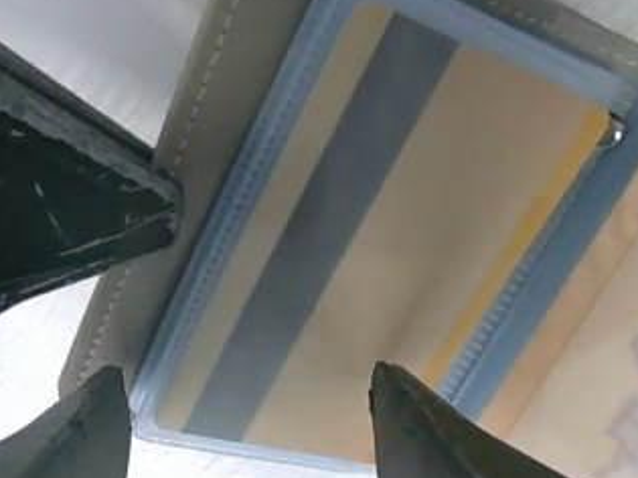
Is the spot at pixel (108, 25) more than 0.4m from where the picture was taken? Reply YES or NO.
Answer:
NO
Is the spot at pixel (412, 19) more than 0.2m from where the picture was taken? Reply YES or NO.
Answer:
NO
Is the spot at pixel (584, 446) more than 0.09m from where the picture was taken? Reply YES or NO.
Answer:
YES
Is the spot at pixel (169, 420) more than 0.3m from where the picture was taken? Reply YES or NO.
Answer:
NO
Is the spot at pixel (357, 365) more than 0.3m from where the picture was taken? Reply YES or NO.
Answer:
NO
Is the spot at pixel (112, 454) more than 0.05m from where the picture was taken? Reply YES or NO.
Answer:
YES
